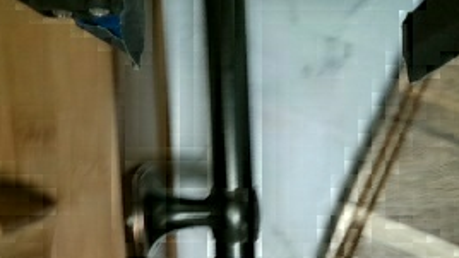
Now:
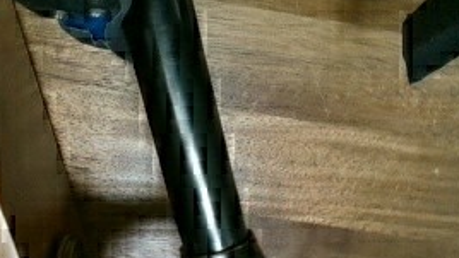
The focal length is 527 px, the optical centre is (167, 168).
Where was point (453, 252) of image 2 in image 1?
out of view
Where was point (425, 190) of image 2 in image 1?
out of view
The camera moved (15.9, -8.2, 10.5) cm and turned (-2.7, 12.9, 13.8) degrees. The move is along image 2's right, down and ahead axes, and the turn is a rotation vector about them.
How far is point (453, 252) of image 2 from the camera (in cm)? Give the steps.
Same point in image 1: out of view, so can't triangulate
Depth by eye: about 24.1 cm
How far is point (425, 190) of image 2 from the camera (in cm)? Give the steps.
Same point in image 1: out of view, so can't triangulate
Depth by eye: about 23.4 cm
